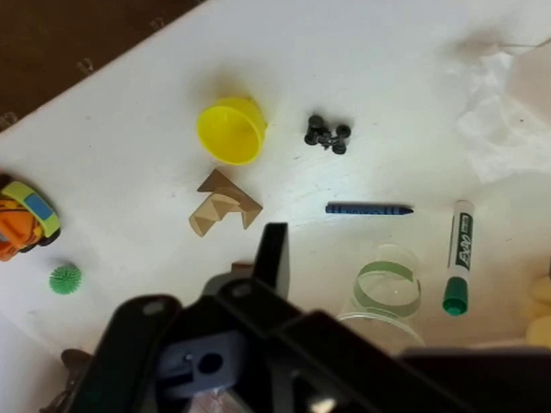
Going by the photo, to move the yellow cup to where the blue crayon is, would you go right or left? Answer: right
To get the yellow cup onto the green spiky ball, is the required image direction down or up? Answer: down
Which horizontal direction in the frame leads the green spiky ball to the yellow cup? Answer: right
